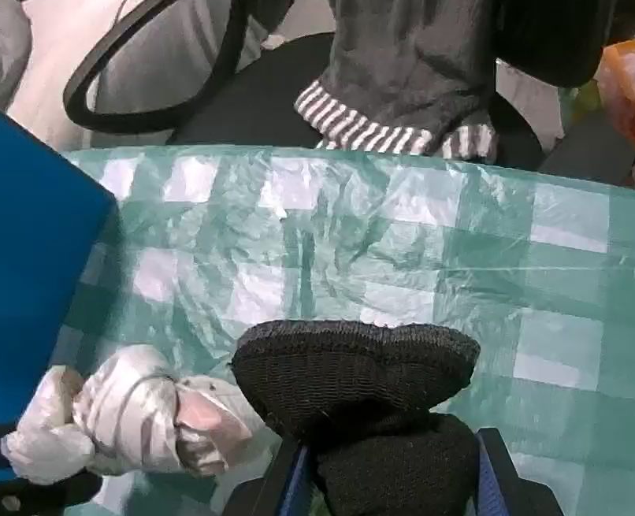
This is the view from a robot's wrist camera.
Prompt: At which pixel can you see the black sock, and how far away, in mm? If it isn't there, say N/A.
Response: <396, 465>, 97 millimeters

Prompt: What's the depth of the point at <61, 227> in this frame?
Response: 273 millimeters

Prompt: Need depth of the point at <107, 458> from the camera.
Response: 155 millimeters

